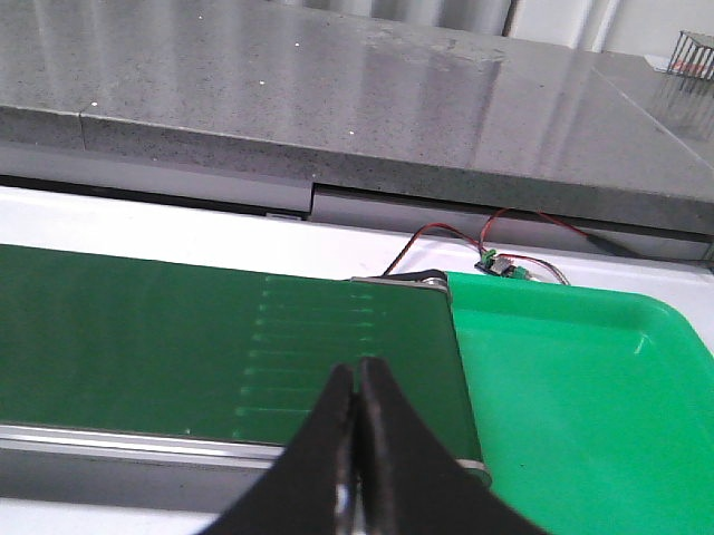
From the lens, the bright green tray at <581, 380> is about 0.457 m away.
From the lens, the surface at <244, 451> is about 0.296 m away.
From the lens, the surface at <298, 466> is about 0.075 m away.
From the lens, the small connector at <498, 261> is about 0.573 m away.
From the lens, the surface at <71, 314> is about 0.350 m away.
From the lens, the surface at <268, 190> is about 0.590 m away.
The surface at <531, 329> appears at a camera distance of 0.504 m.
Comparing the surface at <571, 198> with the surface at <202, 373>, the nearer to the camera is the surface at <202, 373>.
